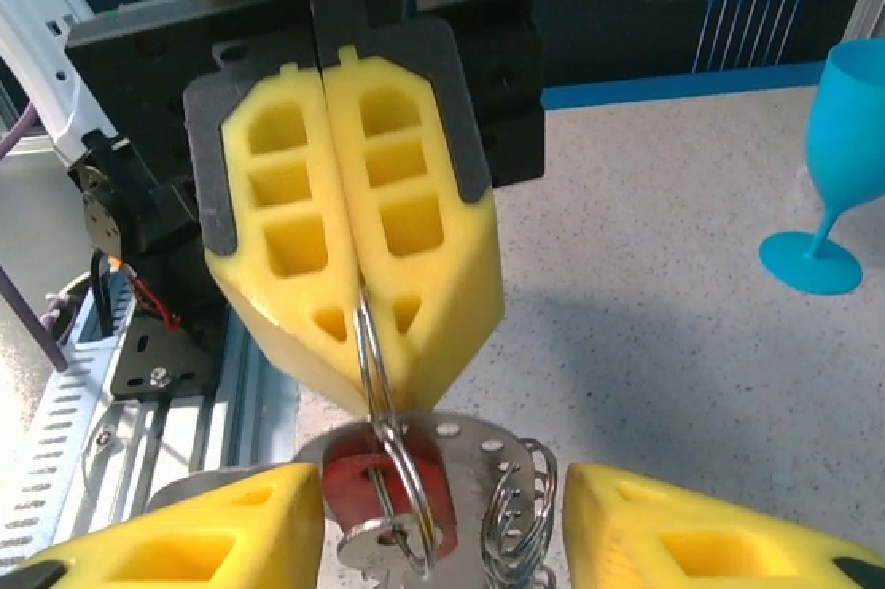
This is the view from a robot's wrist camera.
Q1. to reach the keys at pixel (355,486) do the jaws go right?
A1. No.

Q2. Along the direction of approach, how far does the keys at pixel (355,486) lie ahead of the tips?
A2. ~5 mm.

